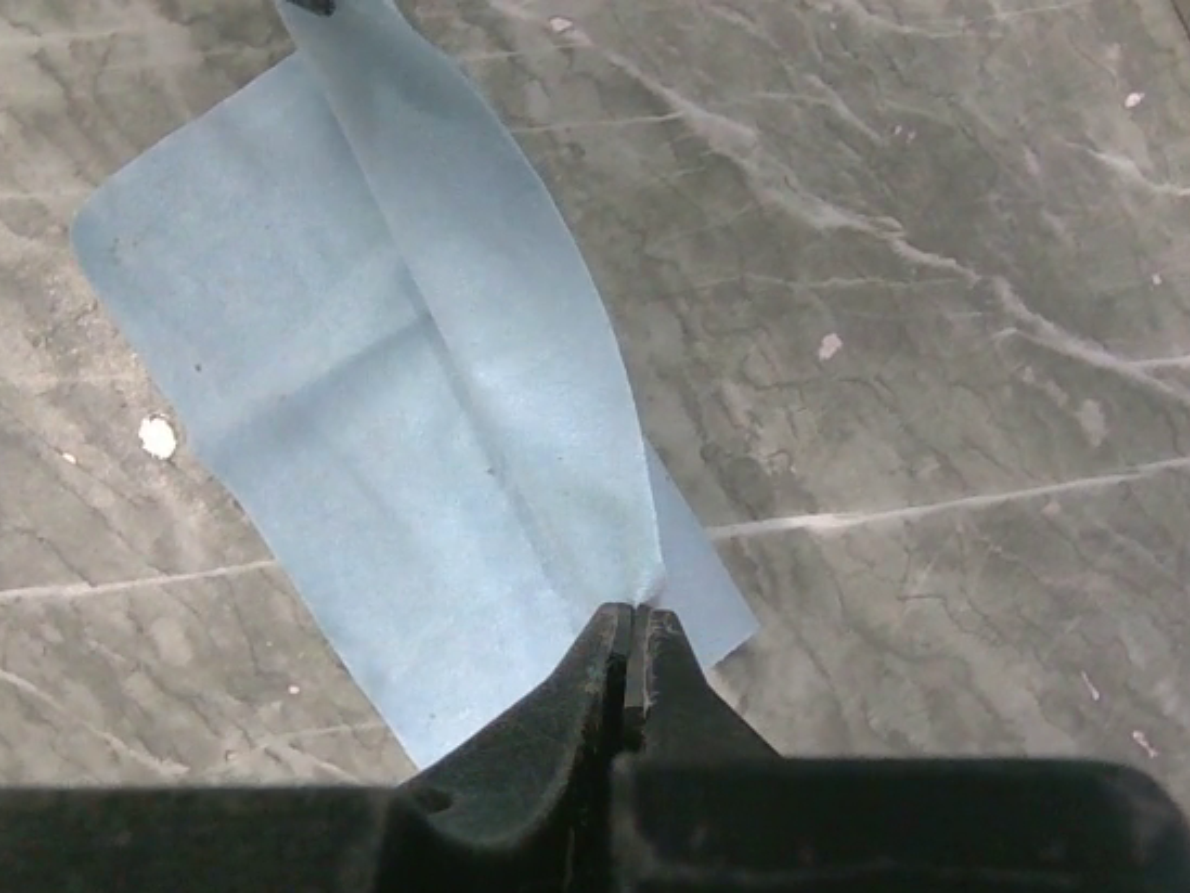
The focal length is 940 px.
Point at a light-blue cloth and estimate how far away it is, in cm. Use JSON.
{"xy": [330, 259], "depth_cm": 17.9}
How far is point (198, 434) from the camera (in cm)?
18.1
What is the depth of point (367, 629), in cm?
18.5
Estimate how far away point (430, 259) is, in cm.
17.4
